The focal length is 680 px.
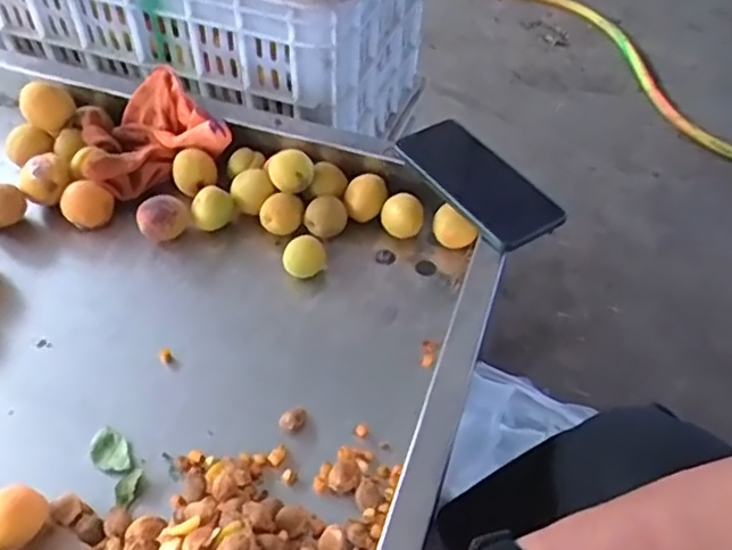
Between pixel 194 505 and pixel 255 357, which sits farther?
pixel 255 357

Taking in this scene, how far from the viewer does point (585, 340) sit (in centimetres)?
101.0

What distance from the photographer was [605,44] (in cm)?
123.2

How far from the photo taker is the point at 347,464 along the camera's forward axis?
497 millimetres

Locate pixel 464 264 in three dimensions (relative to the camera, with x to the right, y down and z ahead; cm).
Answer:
(9.1, -1.0, 63.6)

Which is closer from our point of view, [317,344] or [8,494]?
[8,494]

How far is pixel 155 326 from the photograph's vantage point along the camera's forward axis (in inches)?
23.12

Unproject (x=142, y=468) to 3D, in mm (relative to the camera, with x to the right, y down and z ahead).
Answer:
(-164, 142, 502)

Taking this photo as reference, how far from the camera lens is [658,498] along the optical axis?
1.150ft

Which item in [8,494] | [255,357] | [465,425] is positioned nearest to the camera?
[8,494]

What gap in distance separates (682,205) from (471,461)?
584 millimetres

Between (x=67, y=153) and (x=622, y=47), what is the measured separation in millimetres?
962

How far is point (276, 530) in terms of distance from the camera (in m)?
0.46

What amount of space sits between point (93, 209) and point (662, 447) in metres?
0.53

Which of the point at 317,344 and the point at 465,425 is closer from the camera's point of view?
the point at 317,344

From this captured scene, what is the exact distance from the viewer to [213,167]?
2.183 ft

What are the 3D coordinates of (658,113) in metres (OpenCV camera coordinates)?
(0.494, -0.273, 1.154)

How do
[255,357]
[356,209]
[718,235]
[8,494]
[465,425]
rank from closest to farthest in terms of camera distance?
[8,494] → [255,357] → [356,209] → [465,425] → [718,235]

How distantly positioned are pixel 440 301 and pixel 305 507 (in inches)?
8.36

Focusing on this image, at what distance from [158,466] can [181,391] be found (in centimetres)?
6.6

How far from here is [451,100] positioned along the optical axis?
3.962 feet

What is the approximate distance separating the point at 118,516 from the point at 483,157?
0.43 meters

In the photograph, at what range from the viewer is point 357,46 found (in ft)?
2.49
